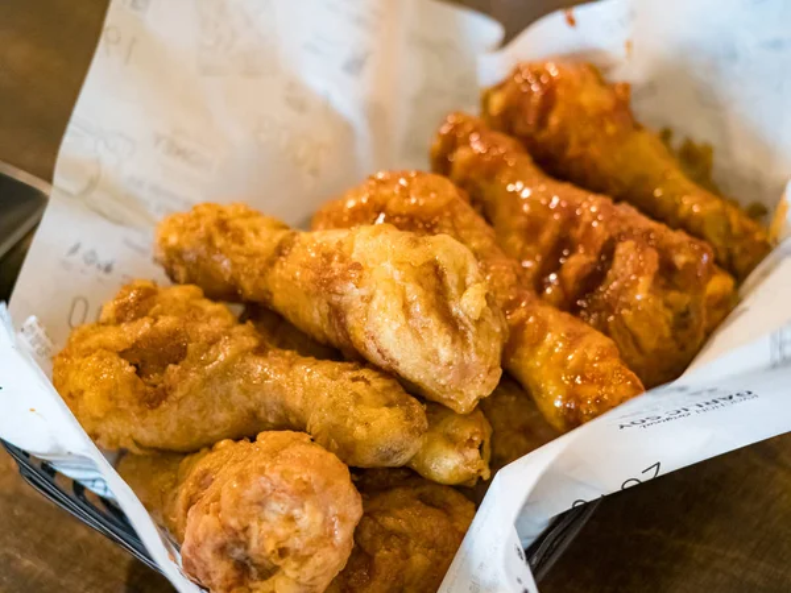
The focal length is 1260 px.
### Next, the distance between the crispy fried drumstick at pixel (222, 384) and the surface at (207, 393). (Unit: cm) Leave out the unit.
0.5

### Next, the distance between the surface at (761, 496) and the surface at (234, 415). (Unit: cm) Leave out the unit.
17.2

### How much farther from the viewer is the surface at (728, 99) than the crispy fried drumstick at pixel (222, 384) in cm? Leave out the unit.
10.1

